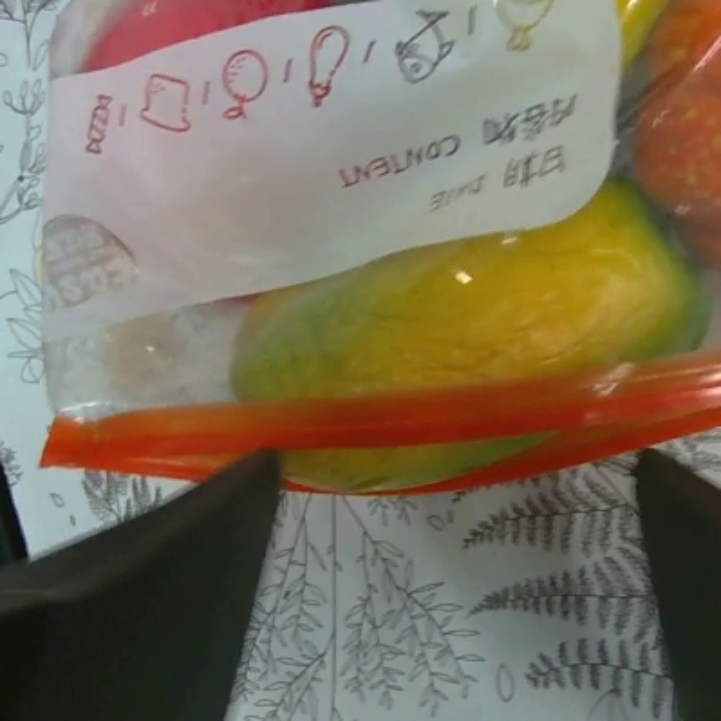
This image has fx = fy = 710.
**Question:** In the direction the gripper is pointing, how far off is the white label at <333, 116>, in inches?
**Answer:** about 1.2 inches

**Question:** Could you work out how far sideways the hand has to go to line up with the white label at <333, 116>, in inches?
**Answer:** left by 0.8 inches

